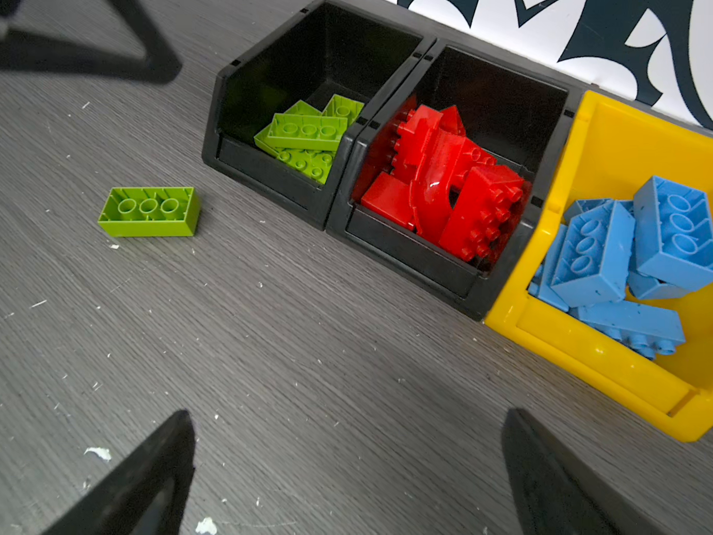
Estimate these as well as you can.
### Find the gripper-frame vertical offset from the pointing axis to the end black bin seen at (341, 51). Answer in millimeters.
79 millimeters up

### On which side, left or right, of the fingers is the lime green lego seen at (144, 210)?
left

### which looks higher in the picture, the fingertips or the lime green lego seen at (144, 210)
the lime green lego seen at (144, 210)

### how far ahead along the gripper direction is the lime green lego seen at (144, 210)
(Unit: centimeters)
18.4 centimeters

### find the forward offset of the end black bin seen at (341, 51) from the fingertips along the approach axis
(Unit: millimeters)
327 millimeters

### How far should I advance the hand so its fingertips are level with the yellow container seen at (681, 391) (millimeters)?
66 millimeters

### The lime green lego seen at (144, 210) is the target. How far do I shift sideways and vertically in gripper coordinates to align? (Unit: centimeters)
16.9 centimeters left, 2.3 centimeters down

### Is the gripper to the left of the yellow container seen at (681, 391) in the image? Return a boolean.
true

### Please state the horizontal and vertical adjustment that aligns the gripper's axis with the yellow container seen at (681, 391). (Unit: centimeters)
16.9 centimeters right, 6.6 centimeters down

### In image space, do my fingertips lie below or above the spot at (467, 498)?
above

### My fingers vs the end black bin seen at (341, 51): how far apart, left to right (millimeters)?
21 millimeters left

